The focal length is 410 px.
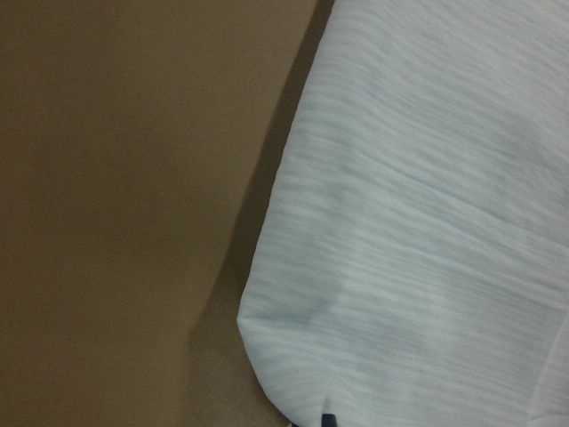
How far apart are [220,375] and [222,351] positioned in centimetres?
1.0

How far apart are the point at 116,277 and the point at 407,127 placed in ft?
0.464

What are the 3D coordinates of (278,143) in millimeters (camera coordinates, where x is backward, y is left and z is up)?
(-178, 3, 31)

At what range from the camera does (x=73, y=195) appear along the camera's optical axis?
160 mm

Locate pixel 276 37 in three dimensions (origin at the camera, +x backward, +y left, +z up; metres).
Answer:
(-0.176, 0.003, 0.076)

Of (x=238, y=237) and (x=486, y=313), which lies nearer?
(x=238, y=237)

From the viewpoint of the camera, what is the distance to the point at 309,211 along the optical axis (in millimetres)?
180

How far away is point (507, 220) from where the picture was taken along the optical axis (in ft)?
0.663

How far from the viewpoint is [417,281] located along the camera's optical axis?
0.631 feet

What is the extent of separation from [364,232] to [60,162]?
5.02 inches

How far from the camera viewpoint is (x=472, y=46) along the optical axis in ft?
0.644

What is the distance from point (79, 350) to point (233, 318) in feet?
0.202

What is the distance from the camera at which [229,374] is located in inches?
6.99

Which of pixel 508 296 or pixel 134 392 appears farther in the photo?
pixel 508 296

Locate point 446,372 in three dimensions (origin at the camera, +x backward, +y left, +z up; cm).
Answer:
(-19.8, -7.7, -7.5)

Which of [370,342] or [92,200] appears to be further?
[370,342]

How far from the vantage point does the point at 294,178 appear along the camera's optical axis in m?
0.179

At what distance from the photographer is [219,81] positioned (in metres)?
0.171

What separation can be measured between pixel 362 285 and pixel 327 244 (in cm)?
2.5

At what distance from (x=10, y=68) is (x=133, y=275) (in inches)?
3.55

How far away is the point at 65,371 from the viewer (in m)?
0.163
